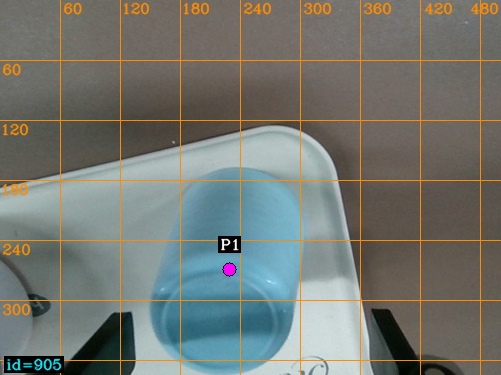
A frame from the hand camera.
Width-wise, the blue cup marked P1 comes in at 5.5 cm.
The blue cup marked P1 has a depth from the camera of 14.3 cm.
